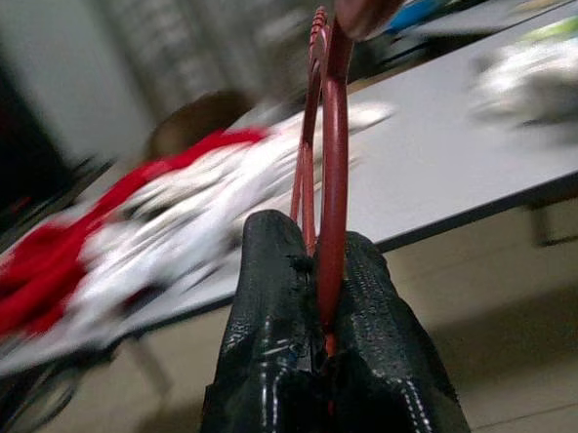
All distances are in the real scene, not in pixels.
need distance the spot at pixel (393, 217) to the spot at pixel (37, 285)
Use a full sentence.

Between the spot at pixel (393, 217) and the spot at pixel (37, 285), the distance is 43.5 cm.

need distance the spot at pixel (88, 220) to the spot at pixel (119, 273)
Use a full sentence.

Between the spot at pixel (88, 220) and the spot at pixel (119, 273), the distance is 18.1 cm.

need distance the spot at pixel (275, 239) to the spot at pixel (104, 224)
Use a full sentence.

Between the spot at pixel (275, 239) and the spot at pixel (104, 224), the distance is 49.0 cm.

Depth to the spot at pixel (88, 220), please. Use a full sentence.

The distance between the lens and the spot at pixel (88, 220) is 56.1 cm.

